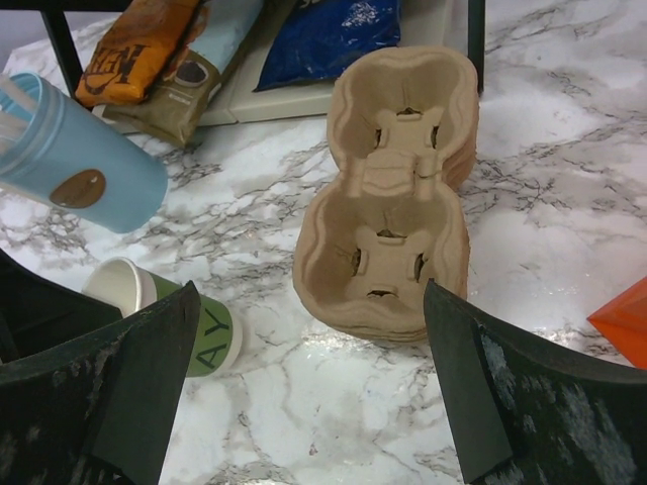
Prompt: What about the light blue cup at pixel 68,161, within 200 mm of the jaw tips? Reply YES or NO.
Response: NO.

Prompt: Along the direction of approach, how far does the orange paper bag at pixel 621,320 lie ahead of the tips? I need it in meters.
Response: Estimated 0.033 m.

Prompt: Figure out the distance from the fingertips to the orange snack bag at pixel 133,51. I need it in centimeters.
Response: Estimated at 44.1 cm.

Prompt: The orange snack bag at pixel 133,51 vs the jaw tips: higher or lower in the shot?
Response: The orange snack bag at pixel 133,51 is higher in the shot.

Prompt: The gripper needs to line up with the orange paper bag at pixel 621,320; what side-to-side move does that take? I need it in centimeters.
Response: Maybe 18.2 cm right.

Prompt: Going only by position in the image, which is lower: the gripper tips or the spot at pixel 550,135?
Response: In the image, the gripper tips appear lower than the spot at pixel 550,135.

